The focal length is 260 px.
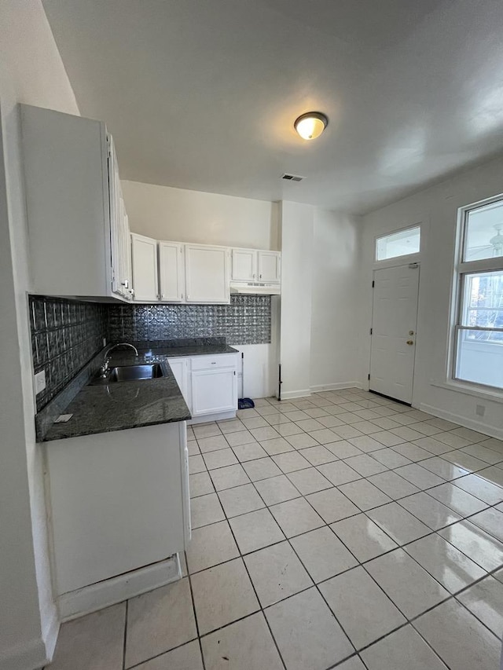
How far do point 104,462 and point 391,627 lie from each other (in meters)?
1.46

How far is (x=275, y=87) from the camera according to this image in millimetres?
1813

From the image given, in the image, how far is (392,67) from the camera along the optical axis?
166 centimetres

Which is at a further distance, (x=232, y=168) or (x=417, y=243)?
(x=417, y=243)

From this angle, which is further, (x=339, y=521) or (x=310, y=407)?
(x=310, y=407)

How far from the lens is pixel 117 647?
1079 mm

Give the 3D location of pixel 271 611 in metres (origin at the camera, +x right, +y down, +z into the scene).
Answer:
(0.09, 1.27, 1.21)

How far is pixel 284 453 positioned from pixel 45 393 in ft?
6.57

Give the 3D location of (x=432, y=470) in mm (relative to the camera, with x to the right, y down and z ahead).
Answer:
(1568, 1170, 2285)

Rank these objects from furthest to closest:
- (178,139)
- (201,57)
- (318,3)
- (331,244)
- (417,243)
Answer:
1. (331,244)
2. (417,243)
3. (178,139)
4. (201,57)
5. (318,3)

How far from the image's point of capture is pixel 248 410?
3.58 m

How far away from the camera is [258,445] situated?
266cm

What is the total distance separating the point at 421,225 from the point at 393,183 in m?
0.70

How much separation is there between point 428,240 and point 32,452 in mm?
4289

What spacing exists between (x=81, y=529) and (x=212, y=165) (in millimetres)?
3172

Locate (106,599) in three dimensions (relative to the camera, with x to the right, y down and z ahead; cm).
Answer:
(-68, 125, 124)

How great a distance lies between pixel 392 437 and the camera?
285cm

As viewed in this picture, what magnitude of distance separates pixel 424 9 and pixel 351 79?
1.55 feet

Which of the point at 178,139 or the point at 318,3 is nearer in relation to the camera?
the point at 318,3

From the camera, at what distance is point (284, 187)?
11.0 feet

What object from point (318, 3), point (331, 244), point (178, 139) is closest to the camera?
point (318, 3)

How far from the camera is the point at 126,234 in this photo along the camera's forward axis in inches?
90.7

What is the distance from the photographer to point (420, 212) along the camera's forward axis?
3.50 meters
